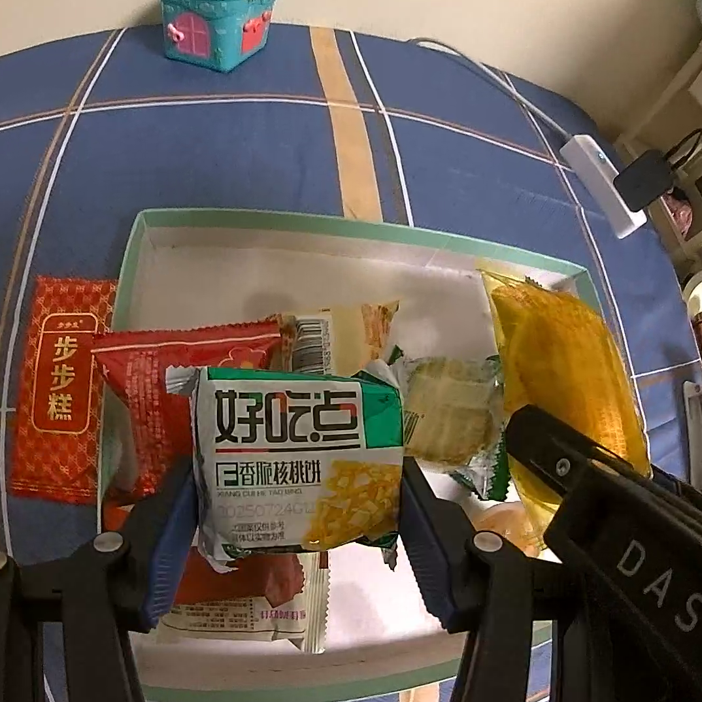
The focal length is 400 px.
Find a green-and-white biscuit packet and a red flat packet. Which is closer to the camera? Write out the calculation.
Green-and-white biscuit packet: at (299, 463), depth ≈ 10.6 cm
Red flat packet: at (60, 384), depth ≈ 17.0 cm
Comparison: 10.6 < 17.0
Answer: green-and-white biscuit packet
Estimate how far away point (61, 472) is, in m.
0.162
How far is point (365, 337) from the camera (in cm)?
16.5
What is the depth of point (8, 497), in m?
0.158
